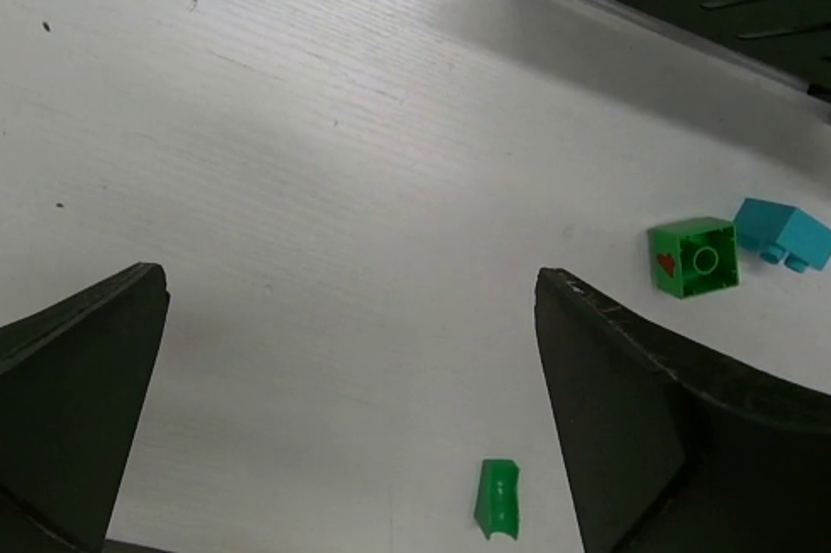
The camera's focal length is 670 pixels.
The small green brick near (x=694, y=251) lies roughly 23 cm from the fingertips.
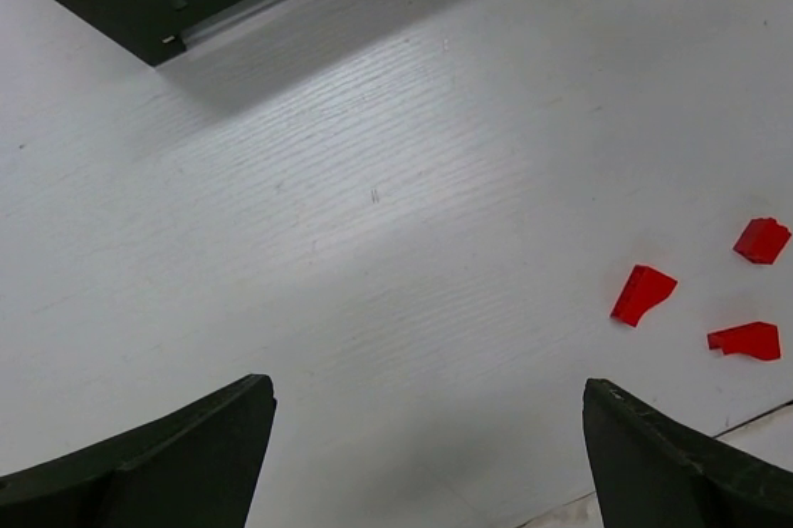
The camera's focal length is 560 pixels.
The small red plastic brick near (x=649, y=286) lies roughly 19 cm from the fingertips.
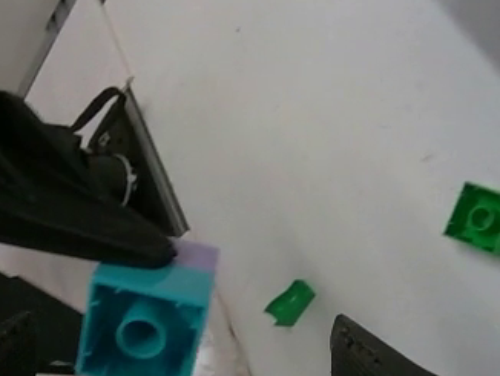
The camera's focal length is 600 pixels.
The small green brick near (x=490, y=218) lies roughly 24 cm from the fingertips.
